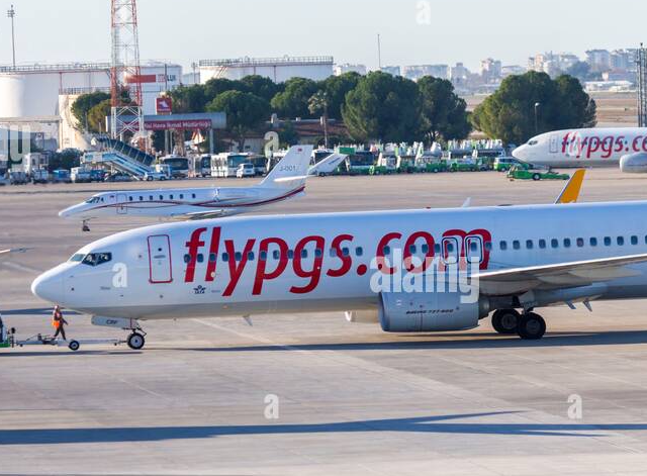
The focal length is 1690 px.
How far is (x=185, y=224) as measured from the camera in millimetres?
57221

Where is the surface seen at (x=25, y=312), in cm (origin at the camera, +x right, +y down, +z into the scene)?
(-1222, 309, 7041)

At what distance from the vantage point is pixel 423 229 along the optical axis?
2276 inches

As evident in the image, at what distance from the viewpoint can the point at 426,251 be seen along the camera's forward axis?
188 feet

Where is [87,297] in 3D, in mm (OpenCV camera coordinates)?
(-7763, 1976, 56316)

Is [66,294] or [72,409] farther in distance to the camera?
[66,294]

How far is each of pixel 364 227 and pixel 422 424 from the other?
693 inches

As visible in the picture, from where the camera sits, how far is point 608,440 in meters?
37.8

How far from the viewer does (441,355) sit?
53.6 meters

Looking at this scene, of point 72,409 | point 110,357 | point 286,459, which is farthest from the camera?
point 110,357

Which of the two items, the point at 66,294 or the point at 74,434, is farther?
the point at 66,294

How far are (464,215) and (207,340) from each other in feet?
32.9

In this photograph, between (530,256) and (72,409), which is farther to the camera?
(530,256)

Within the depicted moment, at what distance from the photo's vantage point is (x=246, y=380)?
162 ft

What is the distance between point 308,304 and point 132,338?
614cm

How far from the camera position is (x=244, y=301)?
186 ft

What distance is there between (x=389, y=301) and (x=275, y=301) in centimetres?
385

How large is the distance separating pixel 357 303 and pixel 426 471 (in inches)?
894

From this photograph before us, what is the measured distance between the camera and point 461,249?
189 ft

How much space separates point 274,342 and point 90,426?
1725 cm

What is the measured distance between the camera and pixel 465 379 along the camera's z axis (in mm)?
48077

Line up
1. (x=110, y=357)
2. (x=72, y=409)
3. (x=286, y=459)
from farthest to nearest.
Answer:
(x=110, y=357), (x=72, y=409), (x=286, y=459)

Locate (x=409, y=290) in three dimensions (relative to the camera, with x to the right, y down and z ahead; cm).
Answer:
(288, 175, 5651)
